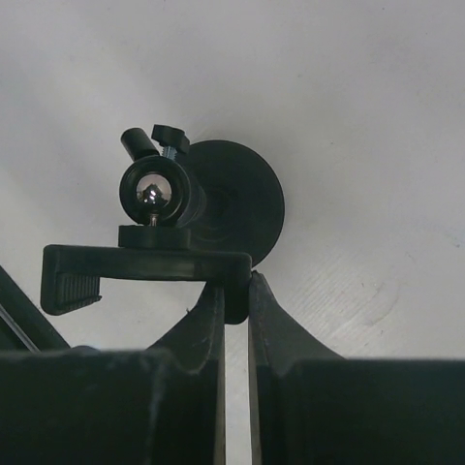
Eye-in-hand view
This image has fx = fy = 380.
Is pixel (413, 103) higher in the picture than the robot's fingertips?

Yes.

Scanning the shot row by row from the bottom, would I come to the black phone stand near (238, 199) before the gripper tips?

No.

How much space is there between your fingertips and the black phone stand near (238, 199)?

16.5 cm, roughly.

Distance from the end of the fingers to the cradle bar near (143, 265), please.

3.7 cm, roughly.

